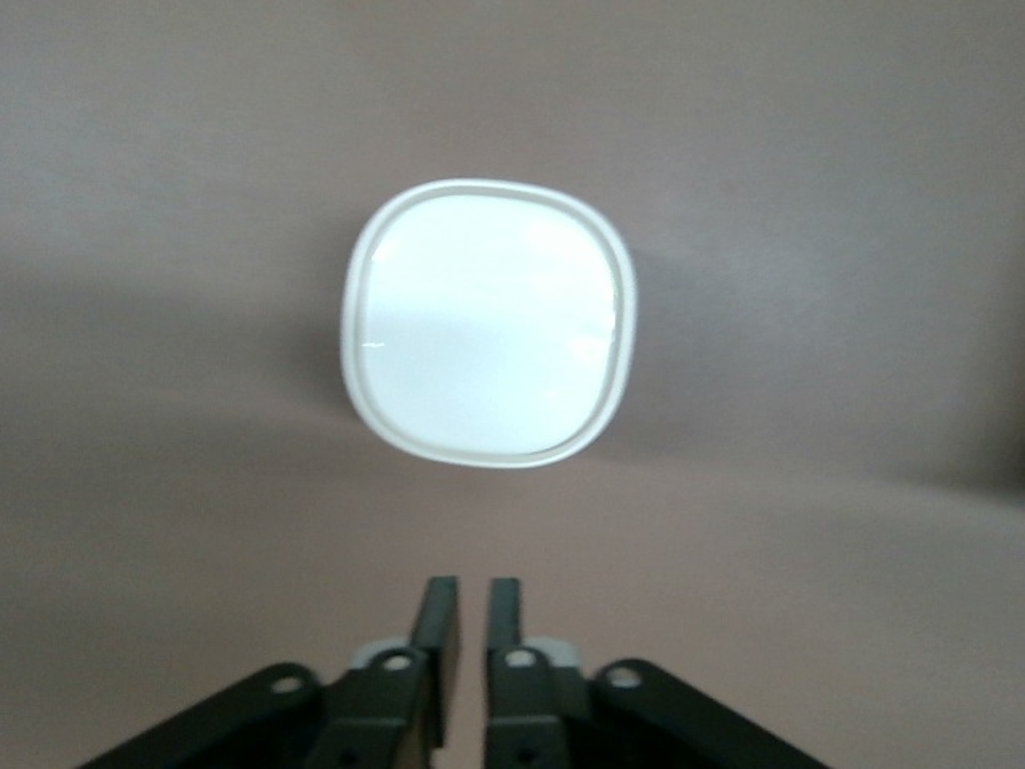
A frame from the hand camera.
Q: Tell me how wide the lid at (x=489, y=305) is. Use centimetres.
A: Approximately 13 centimetres.
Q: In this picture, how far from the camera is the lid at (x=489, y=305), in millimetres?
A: Close to 274 millimetres.
